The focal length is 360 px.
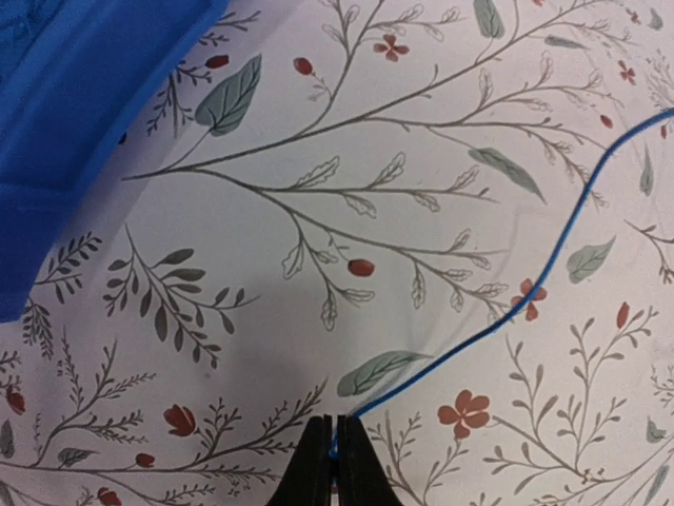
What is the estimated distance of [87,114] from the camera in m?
0.070

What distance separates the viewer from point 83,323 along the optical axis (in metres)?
0.104

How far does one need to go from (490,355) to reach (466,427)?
27 mm

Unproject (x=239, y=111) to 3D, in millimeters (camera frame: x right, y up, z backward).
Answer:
(-31, 46, -111)

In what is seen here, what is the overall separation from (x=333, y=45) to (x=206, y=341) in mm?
110

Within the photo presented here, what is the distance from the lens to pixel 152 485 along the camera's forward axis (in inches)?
4.04

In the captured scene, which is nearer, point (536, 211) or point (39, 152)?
point (39, 152)

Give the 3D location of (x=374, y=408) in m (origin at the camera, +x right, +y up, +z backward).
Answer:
(0.013, -0.052, -0.109)

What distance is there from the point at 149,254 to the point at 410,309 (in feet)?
0.285

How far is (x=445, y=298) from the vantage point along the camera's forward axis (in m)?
0.112

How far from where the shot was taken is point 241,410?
107 millimetres

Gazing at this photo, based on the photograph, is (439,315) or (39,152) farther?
(439,315)

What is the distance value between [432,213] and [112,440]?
0.463 ft

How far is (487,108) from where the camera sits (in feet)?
0.383

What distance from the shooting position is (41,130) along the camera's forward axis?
5.8 centimetres

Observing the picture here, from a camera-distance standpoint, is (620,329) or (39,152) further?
(620,329)

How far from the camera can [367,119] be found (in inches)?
4.48
